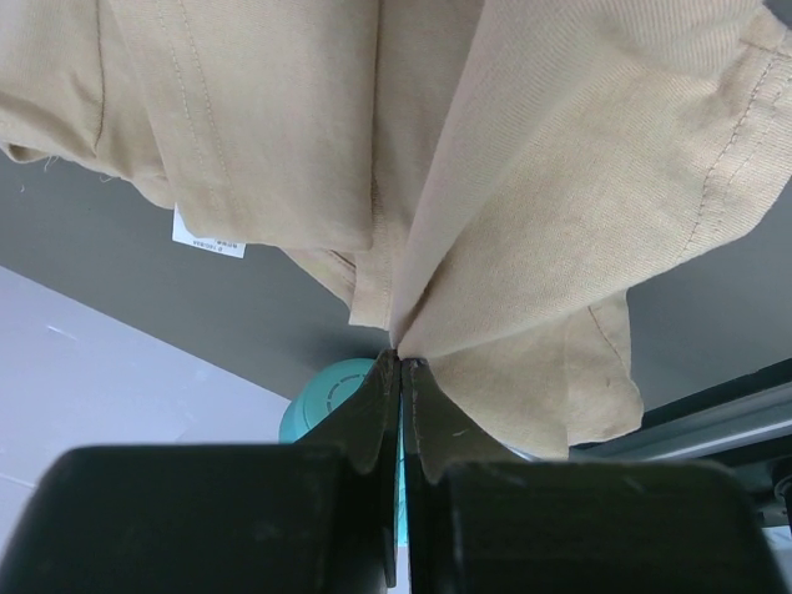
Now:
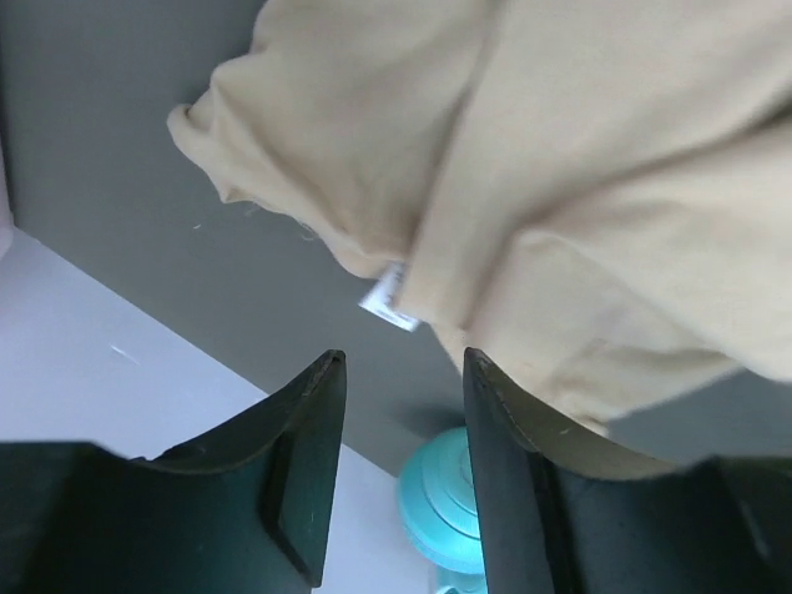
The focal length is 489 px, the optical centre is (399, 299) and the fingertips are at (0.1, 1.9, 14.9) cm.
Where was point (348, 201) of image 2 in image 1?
[83, 120]
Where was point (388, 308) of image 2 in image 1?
[197, 236]
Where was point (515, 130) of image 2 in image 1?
out of view
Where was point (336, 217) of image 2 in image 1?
[79, 142]
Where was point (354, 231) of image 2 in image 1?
[103, 153]
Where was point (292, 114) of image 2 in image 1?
out of view
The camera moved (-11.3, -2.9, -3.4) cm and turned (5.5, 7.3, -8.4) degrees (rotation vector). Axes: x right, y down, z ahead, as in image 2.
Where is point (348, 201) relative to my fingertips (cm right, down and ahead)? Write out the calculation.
In image 1: (83, 120)
Lens distortion: small
Without the rotation = (83, 120) rotated by (-5.5, -7.3, 8.4) degrees = (30, 107)
Shift in x = 30 - 348 = -318 px
Pixels from centre = 30 - 399 = -369 px
Depth = (focal length × move right - pixels from centre × move ahead) / shift = (489 × (-11.3) - (-369) × (-3.4)) / (-318) = (-5525.7 - 1254.6) / (-318) = -6780.3 / (-318) = 21.3 cm
Right of the camera = (x - centre x) × depth / focal length = (348 - 399) × 21.3 / 489 = -2.2 cm
Down from the camera = (y - centre y) × depth / focal length = (201 - 299) × 21.3 / 489 = -4.3 cm
Offset = (right, down, depth) - fingertips = (-2.2, -4.3, 21.3) - (0.1, 1.9, 14.9) = (-2.3, -6.2, 6.4) cm
Between the fingers? no
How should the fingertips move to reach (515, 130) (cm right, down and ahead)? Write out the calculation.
In image 1: out of view, so can't triangulate
Estimated depth ≈ 17.0 cm
Right of the camera = (x - centre x) × depth / focal length = (515 - 399) × 17.0 / 489 = 4.0 cm
Down from the camera = (y - centre y) × depth / focal length = (130 - 299) × 17.0 / 489 = -5.9 cm
Offset = (right, down, depth) - fingertips = (4.0, -5.9, 17.0) - (0.1, 1.9, 14.9) = (3.9, -7.8, 2.1) cm
Between the fingers? no
